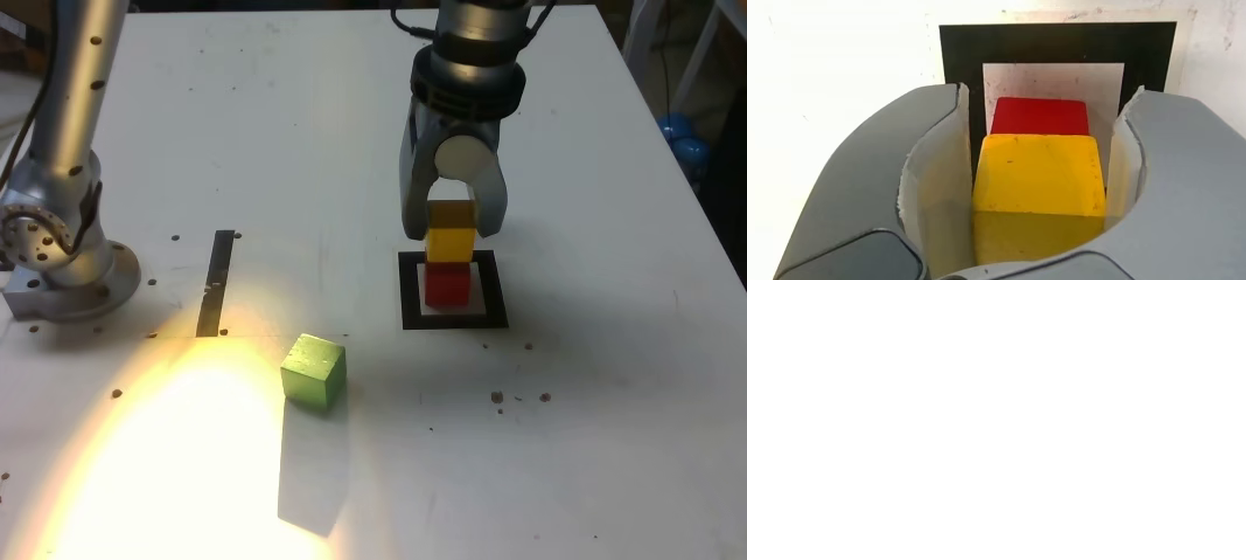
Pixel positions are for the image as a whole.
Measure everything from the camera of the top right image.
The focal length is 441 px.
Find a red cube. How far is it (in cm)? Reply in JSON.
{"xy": [1039, 115], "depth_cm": 19.3}
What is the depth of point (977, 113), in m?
0.21
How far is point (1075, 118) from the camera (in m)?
0.19
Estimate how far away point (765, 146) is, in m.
0.25
